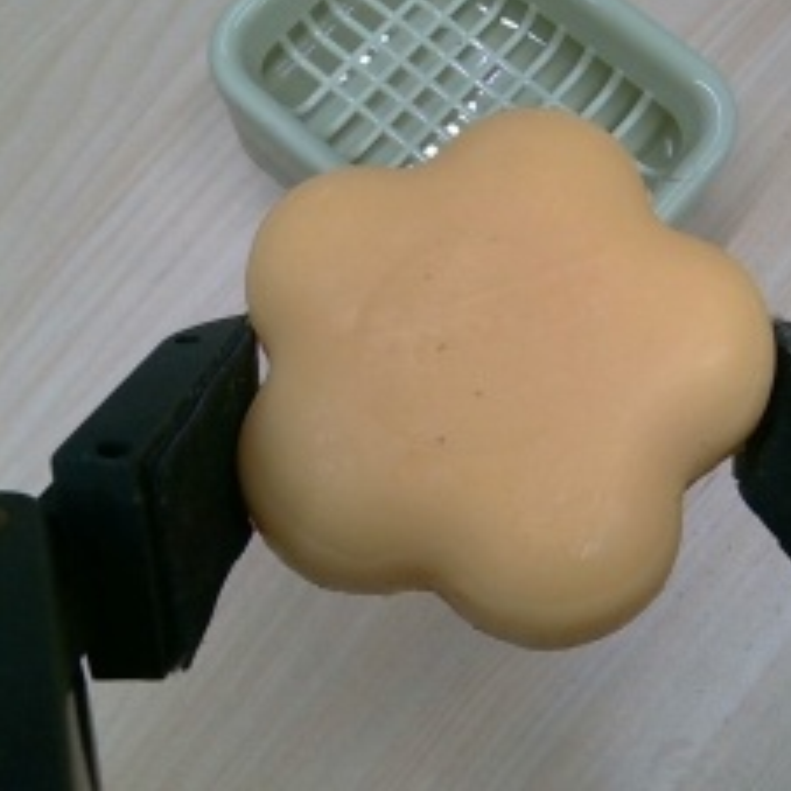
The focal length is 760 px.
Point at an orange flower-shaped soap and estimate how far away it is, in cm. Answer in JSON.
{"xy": [519, 344], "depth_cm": 8.0}
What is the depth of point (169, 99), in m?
0.23
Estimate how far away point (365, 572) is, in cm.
7.8
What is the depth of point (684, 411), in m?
0.08
